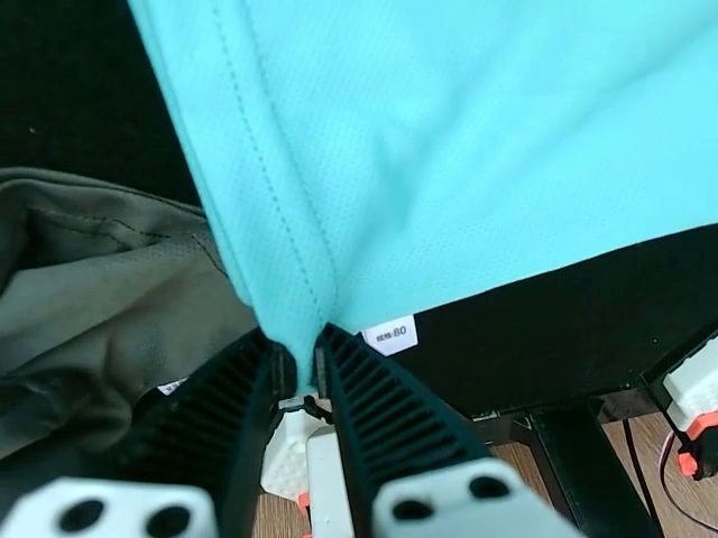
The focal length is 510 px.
(1) Give the depth of the spot at pixel (x=281, y=296) relative to the camera. A rough figure will do.
Solution: ~5 inches.
(2) Which is the more distant of the spot at pixel (x=426, y=191) and the spot at pixel (x=259, y=351)?
Solution: The spot at pixel (x=426, y=191).
(3) Has the spot at pixel (x=358, y=460) got more than 1 inch of space between it and the camera? Return a boolean.
Solution: True
(4) Looking at this photo, what's the depth of the spot at pixel (x=364, y=80)? A rough figure will do.
Solution: ~5 inches.
(5) Which one is more in the foreground, the spot at pixel (x=614, y=211) or the spot at pixel (x=381, y=369)?
Solution: The spot at pixel (x=381, y=369).
(6) Distance between the spot at pixel (x=281, y=296) and the spot at pixel (x=426, y=191) please
A rough figure will do.
Solution: ~2 inches.
